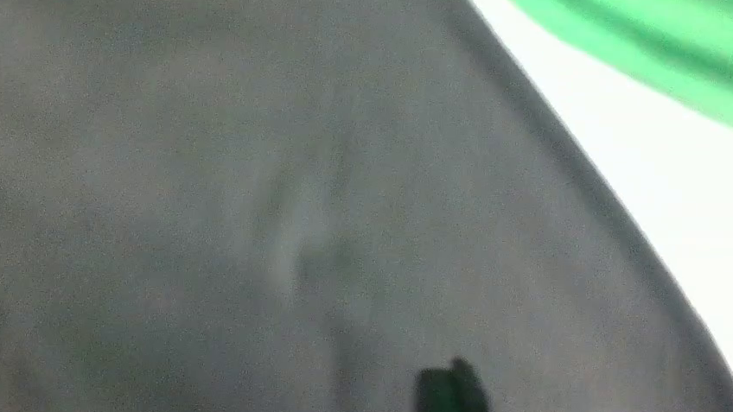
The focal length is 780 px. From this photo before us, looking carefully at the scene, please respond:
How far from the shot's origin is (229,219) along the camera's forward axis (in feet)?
0.78

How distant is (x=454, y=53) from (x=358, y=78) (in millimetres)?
33

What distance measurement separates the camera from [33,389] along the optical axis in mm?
218

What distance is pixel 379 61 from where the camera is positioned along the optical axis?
0.26 m

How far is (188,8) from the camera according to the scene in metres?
0.25

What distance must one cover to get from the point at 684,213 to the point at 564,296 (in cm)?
5.0

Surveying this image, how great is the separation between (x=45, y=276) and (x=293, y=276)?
7.2 centimetres

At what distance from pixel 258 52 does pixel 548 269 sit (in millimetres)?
115

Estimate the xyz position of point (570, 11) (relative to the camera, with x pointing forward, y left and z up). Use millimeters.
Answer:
(265, -68, 64)

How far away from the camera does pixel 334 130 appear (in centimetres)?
24.9

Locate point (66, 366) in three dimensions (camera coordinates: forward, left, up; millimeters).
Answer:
(220, 85, -46)

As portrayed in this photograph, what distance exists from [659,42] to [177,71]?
0.16m

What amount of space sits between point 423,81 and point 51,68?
0.380ft

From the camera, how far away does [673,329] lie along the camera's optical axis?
25.6cm

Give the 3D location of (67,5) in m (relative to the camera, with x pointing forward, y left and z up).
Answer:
(0.241, 0.092, 0.062)

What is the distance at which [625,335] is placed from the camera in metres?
0.25

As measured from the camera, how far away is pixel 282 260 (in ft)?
0.78

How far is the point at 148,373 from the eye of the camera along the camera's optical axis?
0.22m
